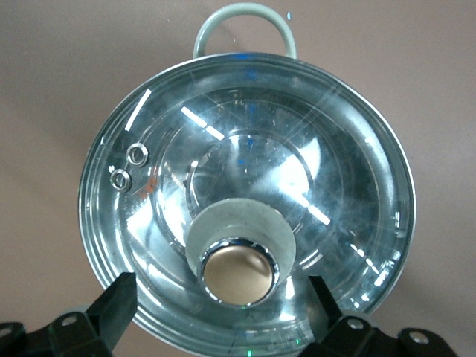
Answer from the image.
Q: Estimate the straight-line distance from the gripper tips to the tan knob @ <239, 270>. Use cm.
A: Roughly 2 cm
